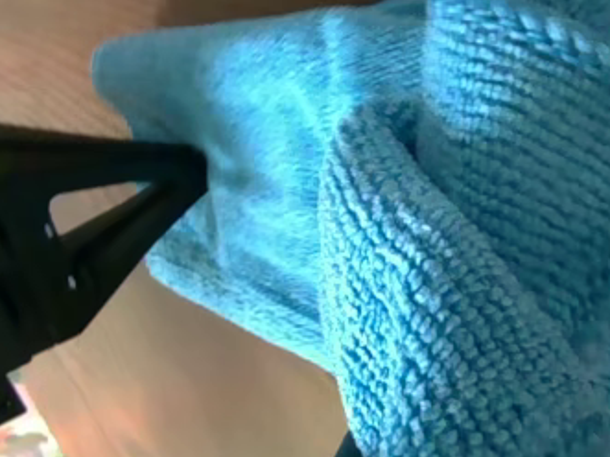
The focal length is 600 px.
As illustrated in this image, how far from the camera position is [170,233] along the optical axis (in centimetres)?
26.0

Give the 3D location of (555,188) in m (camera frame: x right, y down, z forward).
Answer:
(0.041, -0.007, 0.093)

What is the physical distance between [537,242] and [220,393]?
0.234m

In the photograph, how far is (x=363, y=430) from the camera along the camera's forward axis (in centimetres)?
7.9

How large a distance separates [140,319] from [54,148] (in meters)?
0.191

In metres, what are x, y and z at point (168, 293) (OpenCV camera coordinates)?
(-0.069, 0.034, 0.325)

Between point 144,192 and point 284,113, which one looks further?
point 144,192

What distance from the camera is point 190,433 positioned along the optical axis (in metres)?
0.358

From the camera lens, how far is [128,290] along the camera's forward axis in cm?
38.4

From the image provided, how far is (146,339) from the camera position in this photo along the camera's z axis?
0.381 meters

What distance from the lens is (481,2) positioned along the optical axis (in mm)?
95

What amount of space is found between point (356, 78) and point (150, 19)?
0.485 feet

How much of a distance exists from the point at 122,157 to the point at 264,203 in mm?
54

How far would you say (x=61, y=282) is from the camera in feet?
0.682

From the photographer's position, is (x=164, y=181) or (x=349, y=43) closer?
(x=349, y=43)

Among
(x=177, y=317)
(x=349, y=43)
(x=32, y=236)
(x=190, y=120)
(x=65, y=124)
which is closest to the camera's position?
(x=349, y=43)

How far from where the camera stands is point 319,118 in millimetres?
157

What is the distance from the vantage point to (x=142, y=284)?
0.356 metres

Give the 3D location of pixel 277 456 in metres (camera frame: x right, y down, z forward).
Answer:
(-0.011, 0.100, 0.265)

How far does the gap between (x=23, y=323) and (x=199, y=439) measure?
17.8 centimetres

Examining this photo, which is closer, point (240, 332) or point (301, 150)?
point (301, 150)

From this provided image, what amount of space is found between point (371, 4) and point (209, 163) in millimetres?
97

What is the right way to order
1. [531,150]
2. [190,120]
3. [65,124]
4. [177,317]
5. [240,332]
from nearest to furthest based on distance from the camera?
[531,150] < [190,120] < [240,332] < [177,317] < [65,124]
